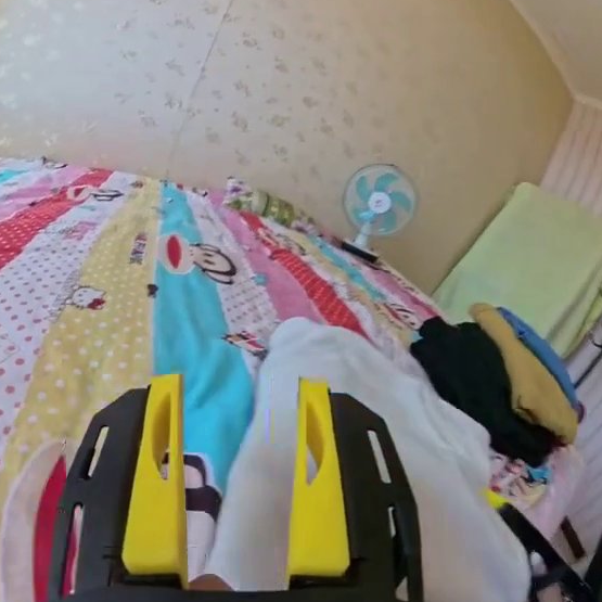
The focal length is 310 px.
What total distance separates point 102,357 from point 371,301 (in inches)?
34.87

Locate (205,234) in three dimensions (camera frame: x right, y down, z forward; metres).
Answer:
(-0.275, -0.205, 0.889)

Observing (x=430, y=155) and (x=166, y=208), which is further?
(x=430, y=155)

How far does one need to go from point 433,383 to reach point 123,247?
754mm

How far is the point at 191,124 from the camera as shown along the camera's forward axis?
1469 mm

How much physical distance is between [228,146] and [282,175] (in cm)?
34.8

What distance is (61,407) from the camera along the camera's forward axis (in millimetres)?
206

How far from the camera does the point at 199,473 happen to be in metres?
0.22

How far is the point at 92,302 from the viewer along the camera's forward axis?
363 millimetres

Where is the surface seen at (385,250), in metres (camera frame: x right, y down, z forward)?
(0.616, -0.384, 2.248)

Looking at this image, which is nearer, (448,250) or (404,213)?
(404,213)

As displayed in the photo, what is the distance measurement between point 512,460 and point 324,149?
1783 mm

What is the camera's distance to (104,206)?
0.78m

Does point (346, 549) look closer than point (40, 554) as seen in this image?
Yes

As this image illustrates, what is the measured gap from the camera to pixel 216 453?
249mm

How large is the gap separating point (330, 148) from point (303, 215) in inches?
19.11

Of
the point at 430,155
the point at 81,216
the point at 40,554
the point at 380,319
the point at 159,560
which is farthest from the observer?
the point at 430,155

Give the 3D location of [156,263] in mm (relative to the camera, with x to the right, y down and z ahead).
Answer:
(-279, -86, 567)

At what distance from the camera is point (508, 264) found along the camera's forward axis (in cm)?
229.1

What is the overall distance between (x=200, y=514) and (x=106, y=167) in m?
1.76

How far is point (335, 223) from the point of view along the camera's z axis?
202.2cm

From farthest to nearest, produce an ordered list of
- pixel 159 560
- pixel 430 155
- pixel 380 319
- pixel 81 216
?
pixel 430 155 > pixel 380 319 > pixel 81 216 > pixel 159 560

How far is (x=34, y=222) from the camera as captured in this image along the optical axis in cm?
52.8
